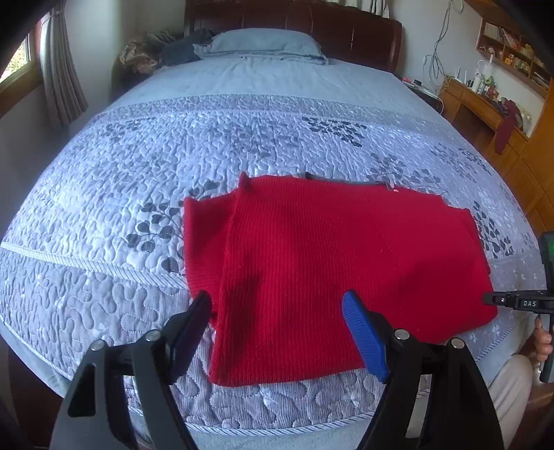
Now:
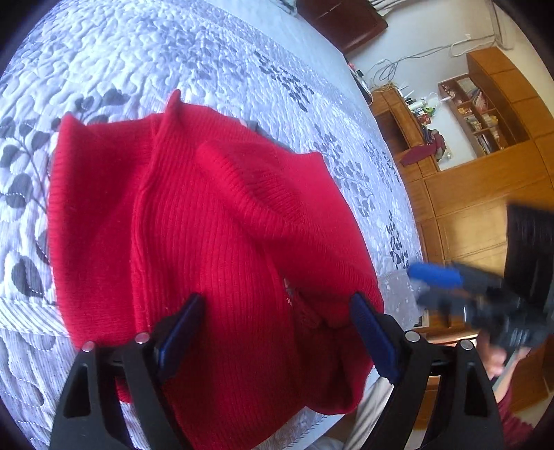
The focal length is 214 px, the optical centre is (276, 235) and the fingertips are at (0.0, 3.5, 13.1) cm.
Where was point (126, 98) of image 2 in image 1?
[218, 184]
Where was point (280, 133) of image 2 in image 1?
[335, 172]
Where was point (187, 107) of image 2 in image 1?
[252, 180]
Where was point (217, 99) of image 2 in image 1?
[277, 167]
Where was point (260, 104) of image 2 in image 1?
[314, 158]
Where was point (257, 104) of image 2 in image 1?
[311, 159]
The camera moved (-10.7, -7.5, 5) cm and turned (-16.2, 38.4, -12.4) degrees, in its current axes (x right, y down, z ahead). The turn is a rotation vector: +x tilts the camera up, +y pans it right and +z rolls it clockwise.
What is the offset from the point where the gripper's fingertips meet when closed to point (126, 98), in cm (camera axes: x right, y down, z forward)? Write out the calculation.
Match in image 1: (218, 184)
Lens distortion: too large to triangulate
Depth ≈ 11.8 cm
Right of the camera ≈ -12.7 cm
Down from the camera ≈ -11.6 cm
Offset = (right, down, depth) - fingertips = (-12.7, -11.6, 11.8) - (0.0, 3.5, 13.1) = (-12.7, -15.1, -1.3) cm
Between the fingers? no
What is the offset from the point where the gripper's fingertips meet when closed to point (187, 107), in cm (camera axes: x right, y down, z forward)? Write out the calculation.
Match in image 1: (252, 180)
Lens distortion: too large to triangulate
Depth ≈ 14.8 cm
Right of the camera ≈ -7.6 cm
Down from the camera ≈ -11.0 cm
Offset = (right, down, depth) - fingertips = (-7.6, -11.0, 14.8) - (0.0, 3.5, 13.1) = (-7.6, -14.5, 1.7) cm
Between the fingers? no
